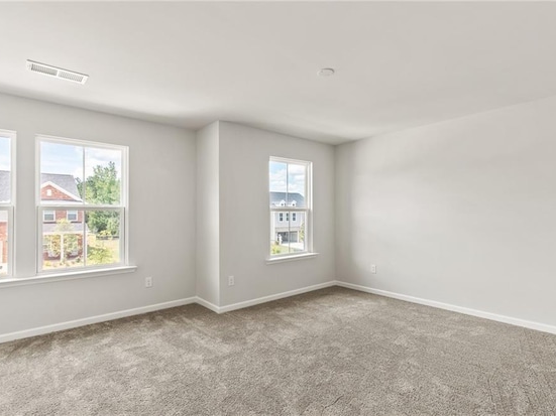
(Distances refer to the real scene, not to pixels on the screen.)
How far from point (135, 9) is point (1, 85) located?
76.2 inches

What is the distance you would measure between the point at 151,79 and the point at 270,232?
251 cm

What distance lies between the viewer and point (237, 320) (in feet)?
11.8

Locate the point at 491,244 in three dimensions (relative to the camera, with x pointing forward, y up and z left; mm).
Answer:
(3646, -410, -2407)

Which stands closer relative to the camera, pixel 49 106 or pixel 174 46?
pixel 174 46

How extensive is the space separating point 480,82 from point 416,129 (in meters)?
1.49

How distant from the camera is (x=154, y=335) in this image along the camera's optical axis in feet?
10.4

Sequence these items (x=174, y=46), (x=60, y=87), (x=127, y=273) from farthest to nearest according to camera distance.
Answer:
(x=127, y=273), (x=60, y=87), (x=174, y=46)

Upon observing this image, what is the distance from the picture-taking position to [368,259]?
4902 mm

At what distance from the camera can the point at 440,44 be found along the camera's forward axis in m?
2.22

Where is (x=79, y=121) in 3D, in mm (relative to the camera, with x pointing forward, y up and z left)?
(3442, 931, 2134)

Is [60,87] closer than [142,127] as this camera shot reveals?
Yes

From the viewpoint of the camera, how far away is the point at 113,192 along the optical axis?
3.78 m

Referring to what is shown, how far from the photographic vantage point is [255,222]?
14.2 feet

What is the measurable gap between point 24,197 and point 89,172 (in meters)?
0.66

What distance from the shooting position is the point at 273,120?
13.1 feet

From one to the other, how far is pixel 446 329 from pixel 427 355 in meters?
0.73

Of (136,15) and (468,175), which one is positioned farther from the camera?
(468,175)

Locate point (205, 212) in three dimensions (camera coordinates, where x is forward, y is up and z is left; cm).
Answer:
(420, -5, 95)

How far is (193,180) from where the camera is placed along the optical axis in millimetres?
4354

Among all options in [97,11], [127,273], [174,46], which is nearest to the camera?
[97,11]

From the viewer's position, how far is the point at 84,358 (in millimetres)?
2680

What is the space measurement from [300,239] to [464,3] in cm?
370
